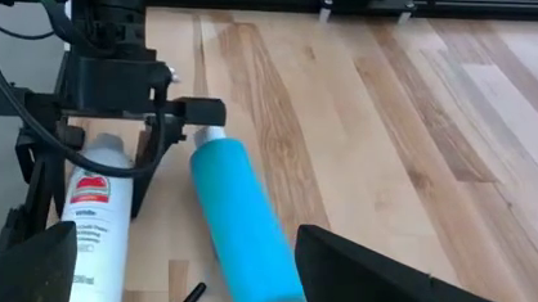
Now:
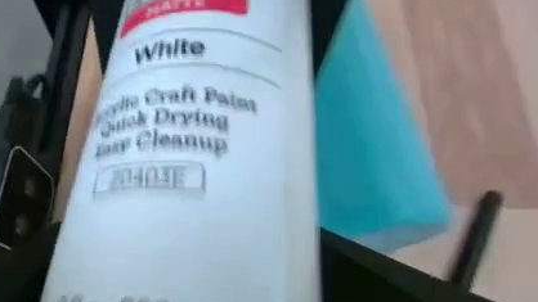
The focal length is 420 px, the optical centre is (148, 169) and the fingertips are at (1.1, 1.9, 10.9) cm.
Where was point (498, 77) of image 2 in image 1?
[317, 216]
